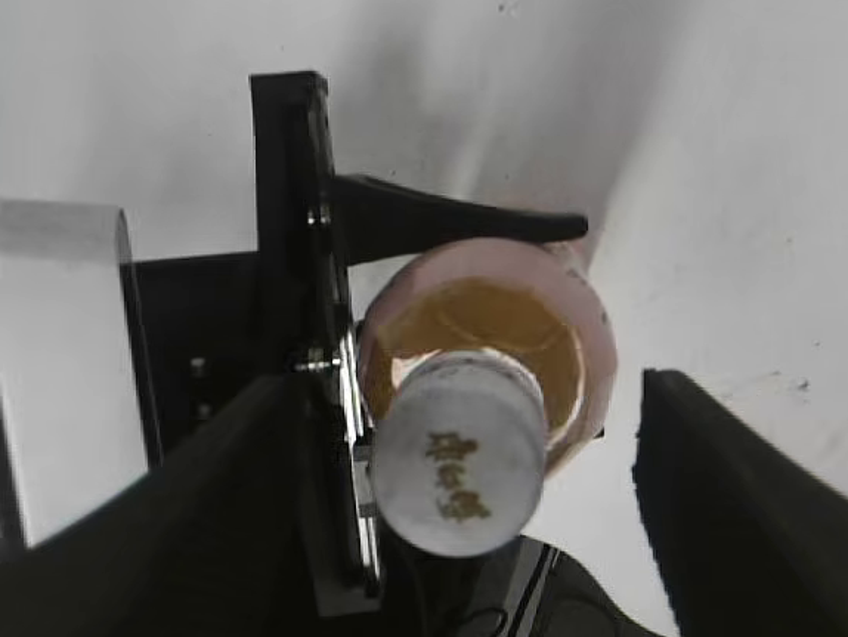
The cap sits 1 cm from the gripper's fingertips.
